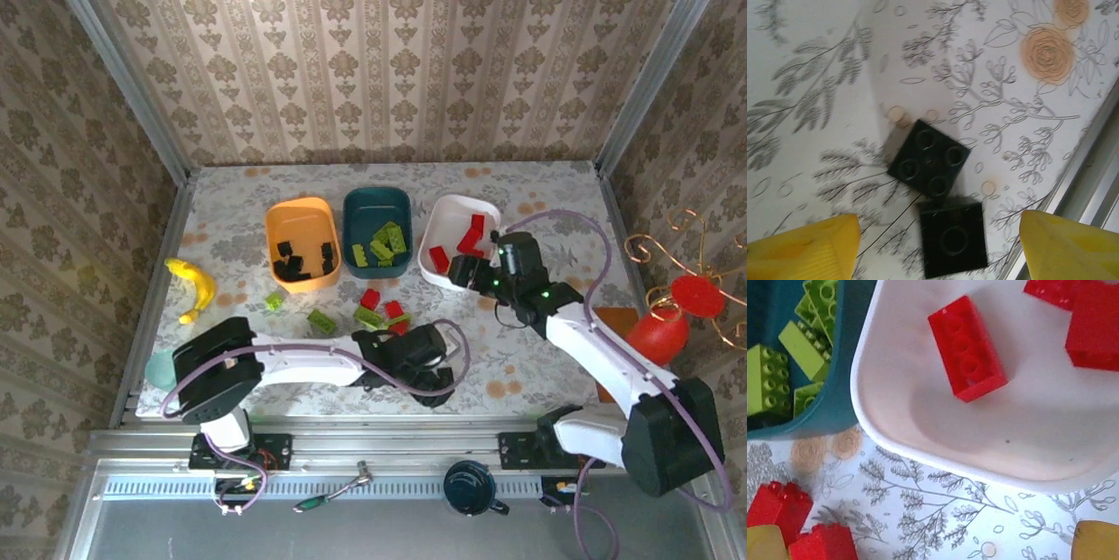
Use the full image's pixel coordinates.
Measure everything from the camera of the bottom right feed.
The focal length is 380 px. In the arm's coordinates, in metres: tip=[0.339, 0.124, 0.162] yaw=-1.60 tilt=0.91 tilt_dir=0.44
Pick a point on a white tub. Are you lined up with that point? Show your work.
White tub: pixel (1019, 446)
Going straight down, the gripper lands at: (1056, 535)
Gap right in the image ≈ -0.016 m
Gap up in the image ≈ 0.053 m
Image right, in the arm's axes = (cos(yaw), sin(yaw)) = (cos(-1.60), sin(-1.60)) = (-0.029, -1.000)
Image up, in the arm's axes = (-sin(yaw), cos(yaw)) = (1.000, -0.029)
Move = gap right × image right + gap up × image up = -0.016 × (-0.029, -1.000) + 0.053 × (1.000, -0.029) = (0.053, 0.014) m
Target = tip + move = (0.339, 0.124) + (0.053, 0.014) = (0.392, 0.138) m
Length of the move = √(0.053² + 0.014²) = 0.055 m
Lined up (within 0.02 m)? 0.055 ≥ 0.02, so no
